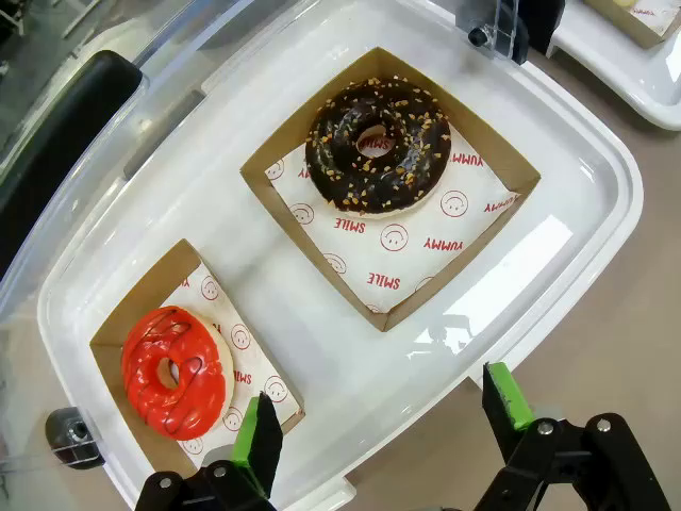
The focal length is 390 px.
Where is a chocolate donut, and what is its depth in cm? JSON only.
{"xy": [358, 183], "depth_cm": 22.0}
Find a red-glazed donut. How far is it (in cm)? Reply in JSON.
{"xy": [183, 412], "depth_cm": 22.9}
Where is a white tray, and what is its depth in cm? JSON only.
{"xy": [367, 382], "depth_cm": 23.4}
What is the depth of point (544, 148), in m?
0.22
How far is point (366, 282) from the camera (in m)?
0.24
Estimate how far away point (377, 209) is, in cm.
22.2
